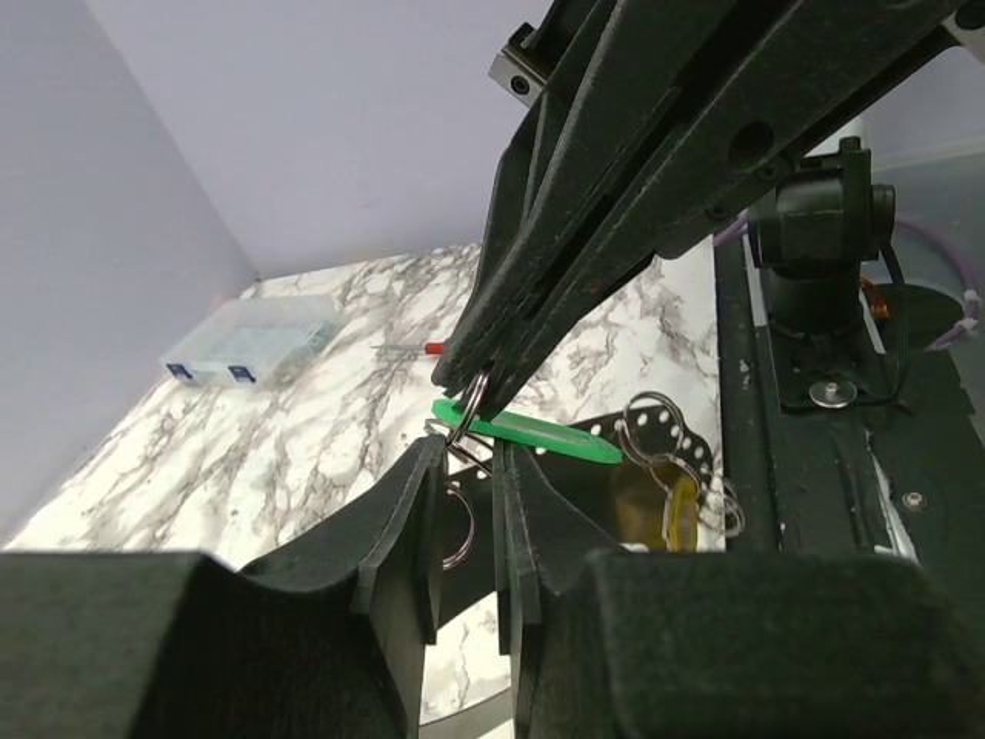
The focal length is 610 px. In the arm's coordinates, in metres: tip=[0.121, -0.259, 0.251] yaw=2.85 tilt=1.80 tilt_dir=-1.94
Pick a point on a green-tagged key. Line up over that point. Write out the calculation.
Green-tagged key: pixel (511, 427)
Where the gripper would land: (470, 453)
Error right in the picture ≈ 0.012 m
Error up in the picture ≈ 0.001 m
Picture right, in the arm's axes = (cos(yaw), sin(yaw)) = (cos(2.85), sin(2.85)) = (-0.958, 0.287)
Picture up, in the arm's axes = (-sin(yaw), cos(yaw)) = (-0.287, -0.958)
Move = error right * picture right + error up * picture up = 0.012 * (-0.958, 0.287) + 0.001 * (-0.287, -0.958) = (-0.012, 0.002) m
New position = tip + move = (0.121, -0.259) + (-0.012, 0.002) = (0.109, -0.257) m
Length of the move = sqrt((-0.012)^2 + 0.002^2) = 0.012 m
Already lined up (within 0.02 m)? 0.012 < 0.02, so yes
